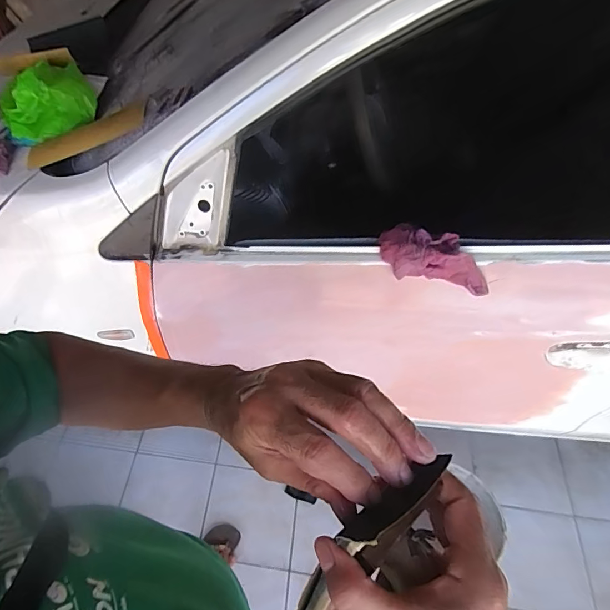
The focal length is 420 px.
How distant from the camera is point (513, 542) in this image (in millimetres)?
1453

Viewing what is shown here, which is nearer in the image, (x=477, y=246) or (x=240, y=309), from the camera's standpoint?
(x=477, y=246)

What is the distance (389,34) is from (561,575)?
1.587m

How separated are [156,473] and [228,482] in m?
0.276

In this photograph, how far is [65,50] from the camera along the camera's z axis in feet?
3.268

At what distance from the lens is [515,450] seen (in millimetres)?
1572

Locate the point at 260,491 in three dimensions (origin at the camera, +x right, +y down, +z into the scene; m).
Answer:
(-0.163, 0.655, 1.400)

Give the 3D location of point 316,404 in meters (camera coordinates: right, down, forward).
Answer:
(0.005, 0.059, 0.245)

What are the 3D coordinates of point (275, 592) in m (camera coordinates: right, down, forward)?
(-0.094, 0.873, 1.189)

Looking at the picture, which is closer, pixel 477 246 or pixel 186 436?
pixel 477 246

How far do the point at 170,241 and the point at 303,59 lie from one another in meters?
0.390

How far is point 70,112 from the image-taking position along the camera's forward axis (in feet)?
2.947

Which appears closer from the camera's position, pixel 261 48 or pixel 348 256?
pixel 261 48

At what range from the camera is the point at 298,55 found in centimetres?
62.7

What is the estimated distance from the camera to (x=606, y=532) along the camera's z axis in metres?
1.401

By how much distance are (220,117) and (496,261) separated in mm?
521

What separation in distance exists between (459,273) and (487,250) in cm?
5.7

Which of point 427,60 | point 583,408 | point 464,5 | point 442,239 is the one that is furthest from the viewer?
point 427,60

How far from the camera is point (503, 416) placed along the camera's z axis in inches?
44.78

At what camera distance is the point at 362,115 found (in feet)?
3.048

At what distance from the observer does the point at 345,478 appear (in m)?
0.229

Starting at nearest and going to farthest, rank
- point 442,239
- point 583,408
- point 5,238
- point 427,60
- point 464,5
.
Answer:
point 464,5 < point 442,239 < point 5,238 < point 583,408 < point 427,60

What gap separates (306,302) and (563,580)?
4.215ft
